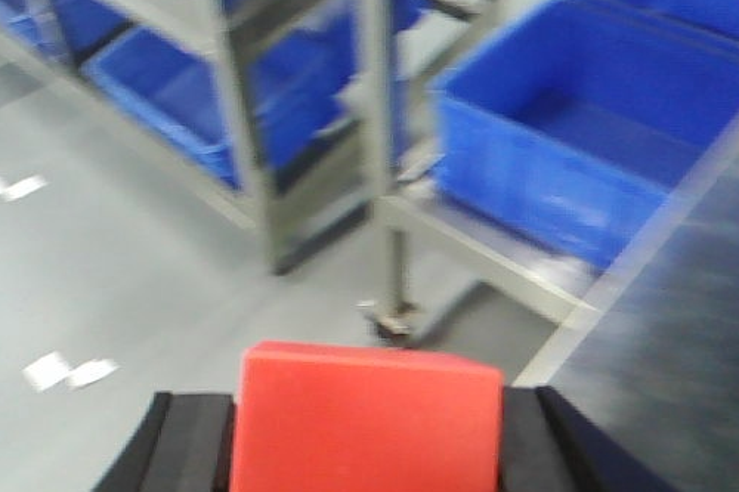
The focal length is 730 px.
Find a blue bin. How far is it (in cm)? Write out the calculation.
Location: (575, 120)
Edge pixels: (540, 6), (694, 161)
Span in pixels = sqrt((694 - 540)**2 + (161 - 6)**2) = 218 px
Actual span ~ 31.7 cm
Depth = focal length * actual span / span in pixels = 730 * 31.7 / 218 = 106.2 cm
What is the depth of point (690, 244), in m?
0.400
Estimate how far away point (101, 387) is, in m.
1.279
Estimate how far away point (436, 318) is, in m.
1.327
